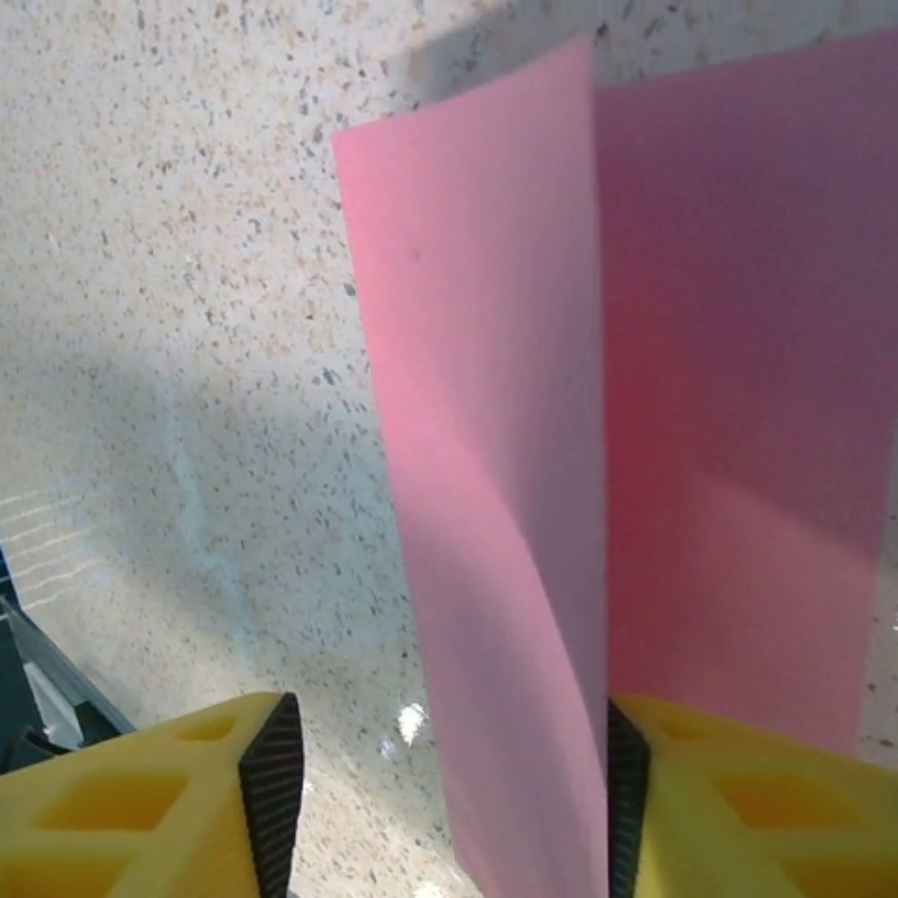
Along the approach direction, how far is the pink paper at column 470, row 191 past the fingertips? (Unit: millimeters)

76 millimeters.

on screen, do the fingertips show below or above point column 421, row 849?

Above.

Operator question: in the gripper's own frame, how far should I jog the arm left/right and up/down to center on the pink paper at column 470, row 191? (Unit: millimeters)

5 millimeters to the right, 56 millimeters up.

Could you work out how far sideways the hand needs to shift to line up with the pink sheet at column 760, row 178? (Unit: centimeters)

4.4 centimeters to the right.

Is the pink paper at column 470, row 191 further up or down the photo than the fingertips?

Up.

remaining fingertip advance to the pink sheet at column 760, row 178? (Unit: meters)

0.040 meters.

